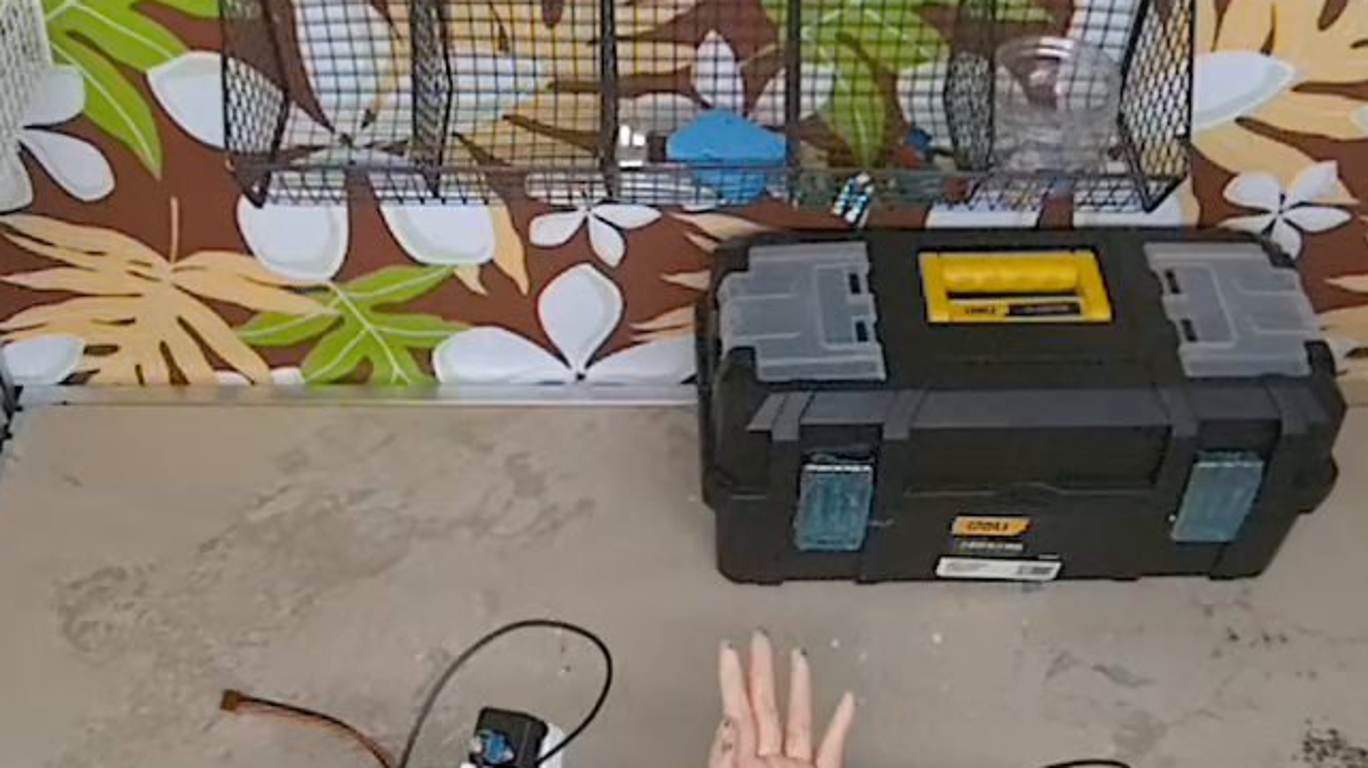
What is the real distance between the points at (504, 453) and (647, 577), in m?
0.168
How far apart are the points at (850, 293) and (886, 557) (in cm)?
18.2
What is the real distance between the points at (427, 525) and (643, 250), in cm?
26.1
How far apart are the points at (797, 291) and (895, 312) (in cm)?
6.8
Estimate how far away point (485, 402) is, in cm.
125.9
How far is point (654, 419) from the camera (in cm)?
122.6
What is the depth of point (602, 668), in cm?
74.3
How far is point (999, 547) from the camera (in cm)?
107.6
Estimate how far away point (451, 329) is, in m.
1.238
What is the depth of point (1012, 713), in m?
1.061
